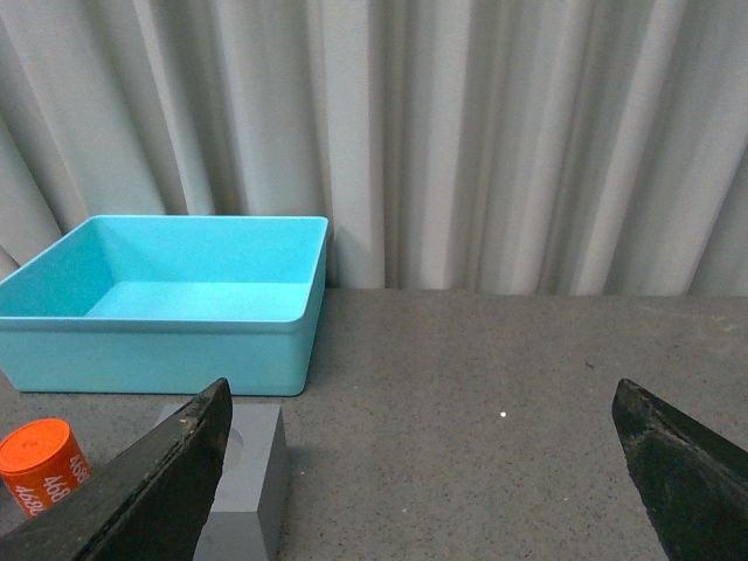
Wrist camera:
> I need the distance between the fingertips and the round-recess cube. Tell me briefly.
Around 238 mm, I'd say.
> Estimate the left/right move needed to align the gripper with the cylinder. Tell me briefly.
For the cylinder: 228 mm to the left.
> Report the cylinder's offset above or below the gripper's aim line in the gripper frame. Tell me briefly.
Estimate: 187 mm down.
